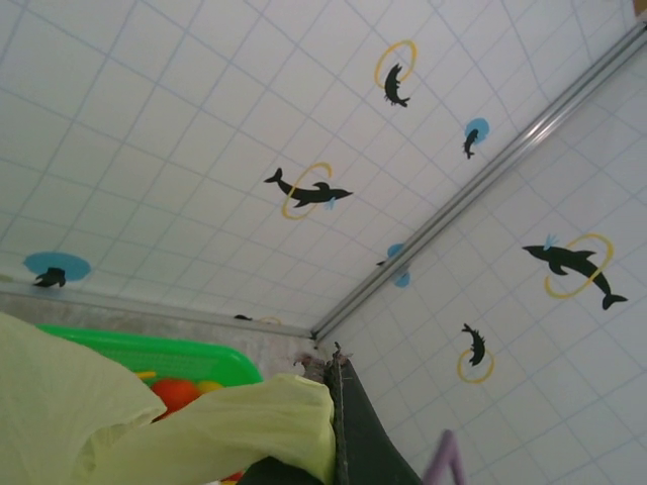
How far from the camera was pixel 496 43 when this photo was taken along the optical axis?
644mm

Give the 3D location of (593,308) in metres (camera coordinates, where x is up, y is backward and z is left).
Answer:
(-0.112, -0.684, -0.474)

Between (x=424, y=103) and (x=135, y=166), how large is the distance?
47.0 cm

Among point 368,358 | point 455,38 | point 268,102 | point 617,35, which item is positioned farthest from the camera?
point 368,358

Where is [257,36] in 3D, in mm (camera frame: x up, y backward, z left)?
(261, -495, 82)

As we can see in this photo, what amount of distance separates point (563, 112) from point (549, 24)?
0.190 meters

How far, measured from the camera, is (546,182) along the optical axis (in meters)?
0.790

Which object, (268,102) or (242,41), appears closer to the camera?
(242,41)

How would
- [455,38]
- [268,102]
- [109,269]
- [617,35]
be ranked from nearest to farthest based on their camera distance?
[268,102]
[455,38]
[109,269]
[617,35]

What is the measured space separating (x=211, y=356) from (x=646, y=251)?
738 mm

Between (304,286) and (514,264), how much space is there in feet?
1.467

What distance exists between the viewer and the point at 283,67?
536 mm

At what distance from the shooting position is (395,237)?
91.8 cm

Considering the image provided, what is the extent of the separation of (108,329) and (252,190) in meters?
0.324

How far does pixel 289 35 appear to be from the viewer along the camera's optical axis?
1.670 ft

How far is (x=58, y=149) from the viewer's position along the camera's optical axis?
0.496 metres

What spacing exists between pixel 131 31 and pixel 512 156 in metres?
0.726

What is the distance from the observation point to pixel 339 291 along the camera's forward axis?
3.247 ft

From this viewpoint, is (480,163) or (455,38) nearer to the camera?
(455,38)

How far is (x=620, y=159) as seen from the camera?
0.714 m

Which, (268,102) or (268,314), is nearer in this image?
(268,102)

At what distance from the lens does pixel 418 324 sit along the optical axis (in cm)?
89.8

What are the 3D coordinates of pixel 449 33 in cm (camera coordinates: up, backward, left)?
(32.0, -59.7, -19.3)
